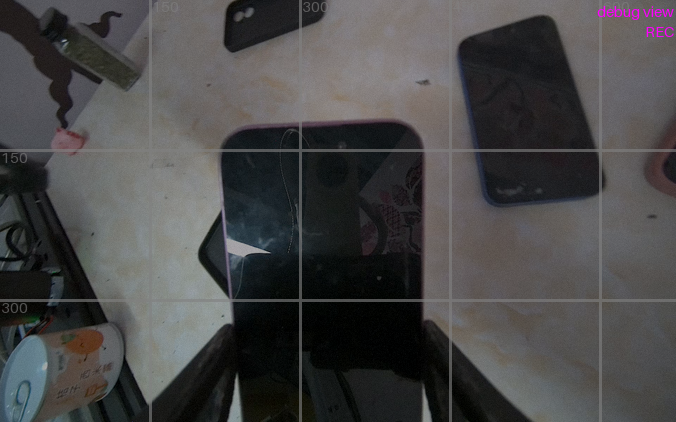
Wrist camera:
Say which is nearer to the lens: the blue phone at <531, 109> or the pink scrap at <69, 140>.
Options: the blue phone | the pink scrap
the blue phone
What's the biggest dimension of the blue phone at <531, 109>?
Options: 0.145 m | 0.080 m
0.145 m
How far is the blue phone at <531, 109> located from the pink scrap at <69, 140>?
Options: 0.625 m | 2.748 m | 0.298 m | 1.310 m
0.625 m
